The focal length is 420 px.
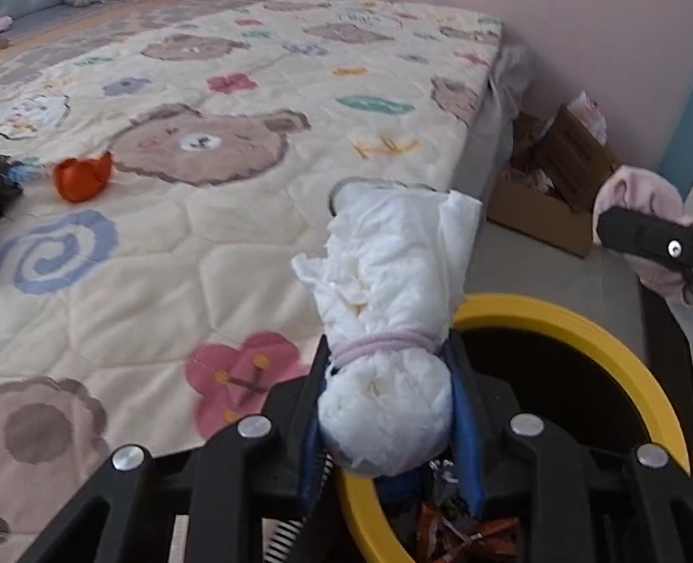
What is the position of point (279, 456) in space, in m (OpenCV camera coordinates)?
(-0.013, 0.034, 0.076)

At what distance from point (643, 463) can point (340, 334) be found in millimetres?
75

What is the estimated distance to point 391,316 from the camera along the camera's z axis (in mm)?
102

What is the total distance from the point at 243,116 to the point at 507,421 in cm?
50.4

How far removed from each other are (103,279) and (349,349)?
0.798ft

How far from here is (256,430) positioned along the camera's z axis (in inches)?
3.11

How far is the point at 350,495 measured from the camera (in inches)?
8.53

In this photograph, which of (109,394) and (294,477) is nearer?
(294,477)

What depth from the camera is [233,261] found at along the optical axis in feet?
0.999

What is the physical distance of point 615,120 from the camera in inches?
50.87

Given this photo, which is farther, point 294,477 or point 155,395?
point 155,395

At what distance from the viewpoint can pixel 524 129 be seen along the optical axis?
1.360 meters

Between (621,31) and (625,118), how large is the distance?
1.130 feet

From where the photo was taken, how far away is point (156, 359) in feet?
0.776

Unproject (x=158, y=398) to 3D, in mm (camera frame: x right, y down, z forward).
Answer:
(-108, 68, 220)

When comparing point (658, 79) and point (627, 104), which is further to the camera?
point (627, 104)

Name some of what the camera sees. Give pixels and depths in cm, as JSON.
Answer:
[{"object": "yellow-rimmed bin", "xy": [566, 318], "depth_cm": 33.3}]

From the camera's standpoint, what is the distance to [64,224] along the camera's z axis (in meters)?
0.308
